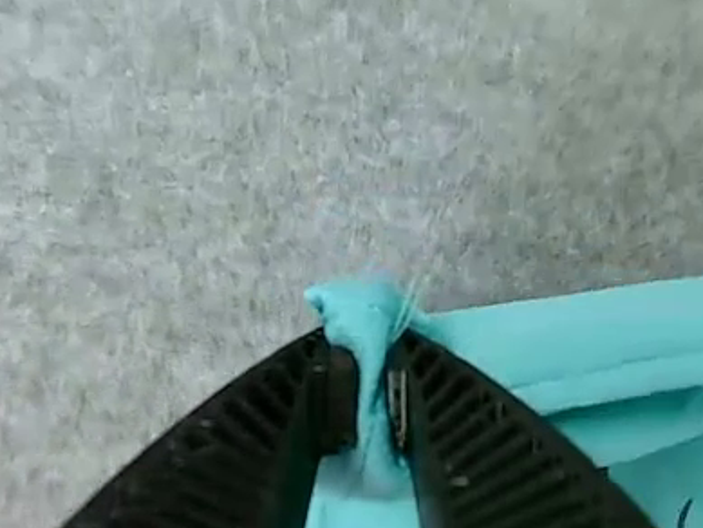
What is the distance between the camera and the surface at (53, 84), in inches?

8.8 in

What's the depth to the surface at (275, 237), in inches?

8.7 in

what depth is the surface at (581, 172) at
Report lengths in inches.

8.7 in

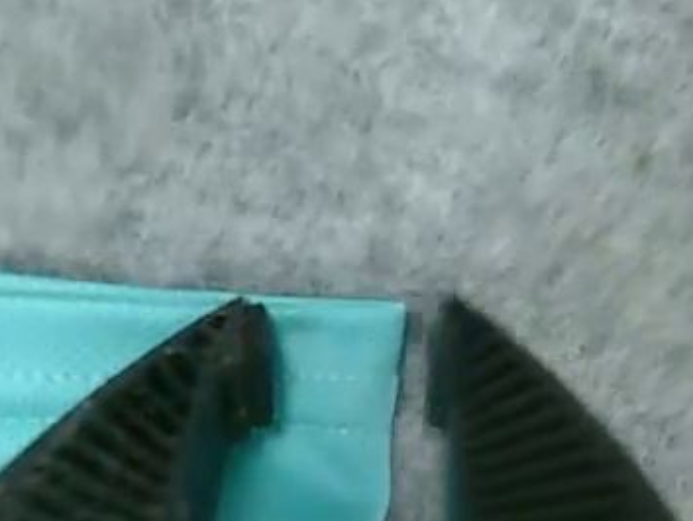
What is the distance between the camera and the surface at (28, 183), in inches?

4.6 in

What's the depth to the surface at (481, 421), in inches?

4.2 in

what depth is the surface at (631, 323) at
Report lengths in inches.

5.4 in

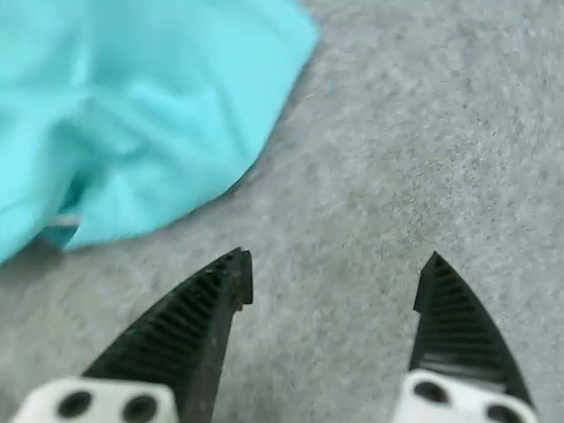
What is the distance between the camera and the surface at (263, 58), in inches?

8.5 in

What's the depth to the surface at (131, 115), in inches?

7.9 in

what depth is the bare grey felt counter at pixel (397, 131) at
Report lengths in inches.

9.9 in

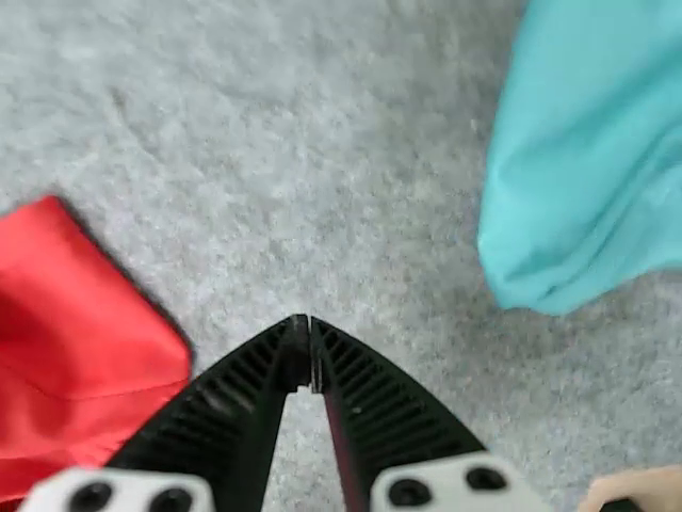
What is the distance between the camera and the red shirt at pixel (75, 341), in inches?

8.4 in

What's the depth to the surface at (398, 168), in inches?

7.5 in

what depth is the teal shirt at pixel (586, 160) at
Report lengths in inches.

7.3 in

